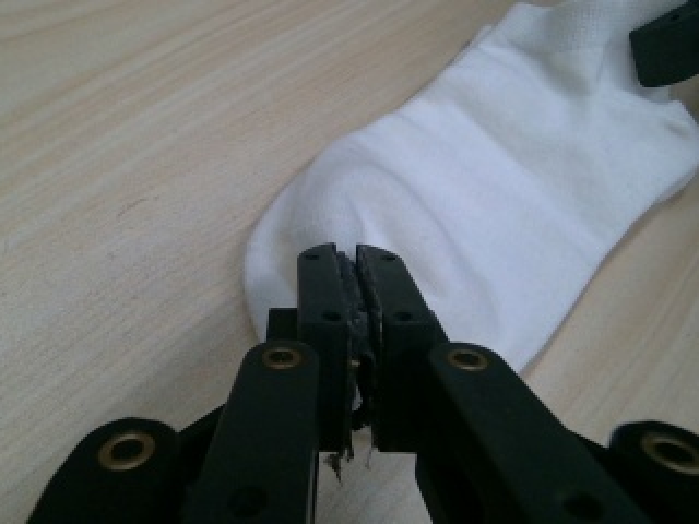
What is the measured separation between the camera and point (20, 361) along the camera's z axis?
0.10m

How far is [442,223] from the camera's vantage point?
0.14 metres

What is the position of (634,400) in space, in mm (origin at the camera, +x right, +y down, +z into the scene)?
(82, 40, 145)

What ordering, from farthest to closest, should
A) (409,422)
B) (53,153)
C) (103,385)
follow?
(53,153), (103,385), (409,422)

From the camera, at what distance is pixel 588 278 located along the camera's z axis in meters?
0.15

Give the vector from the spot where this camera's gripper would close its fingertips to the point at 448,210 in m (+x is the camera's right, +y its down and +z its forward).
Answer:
(0.030, -0.023, 0.030)

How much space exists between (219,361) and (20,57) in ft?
0.37

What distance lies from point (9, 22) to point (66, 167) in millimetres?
60

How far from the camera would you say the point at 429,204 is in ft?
0.46

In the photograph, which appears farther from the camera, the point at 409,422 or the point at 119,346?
the point at 119,346

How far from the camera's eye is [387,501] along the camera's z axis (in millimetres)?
112

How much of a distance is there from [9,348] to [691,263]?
212 mm

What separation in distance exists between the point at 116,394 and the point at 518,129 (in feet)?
0.49

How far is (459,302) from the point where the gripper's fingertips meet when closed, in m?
0.03

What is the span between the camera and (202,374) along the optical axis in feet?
0.37

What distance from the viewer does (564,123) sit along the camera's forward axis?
0.17 meters

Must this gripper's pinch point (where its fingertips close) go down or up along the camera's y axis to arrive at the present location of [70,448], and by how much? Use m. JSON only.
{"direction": "down", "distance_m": 0.033}

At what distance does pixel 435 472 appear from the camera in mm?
73

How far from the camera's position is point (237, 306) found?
12.0 centimetres

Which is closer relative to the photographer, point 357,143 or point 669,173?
point 357,143

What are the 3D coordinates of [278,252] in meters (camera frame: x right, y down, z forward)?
(-0.018, -0.002, 0.117)

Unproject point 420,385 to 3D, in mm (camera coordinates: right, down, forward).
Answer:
(11, 19, 76)

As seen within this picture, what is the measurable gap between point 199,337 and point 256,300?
0.056 ft

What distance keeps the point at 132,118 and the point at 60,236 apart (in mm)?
44

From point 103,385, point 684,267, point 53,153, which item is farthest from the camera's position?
point 684,267

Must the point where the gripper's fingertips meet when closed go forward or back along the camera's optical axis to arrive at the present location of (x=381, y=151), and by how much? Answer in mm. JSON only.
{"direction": "forward", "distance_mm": 33}

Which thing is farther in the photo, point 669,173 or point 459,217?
point 669,173
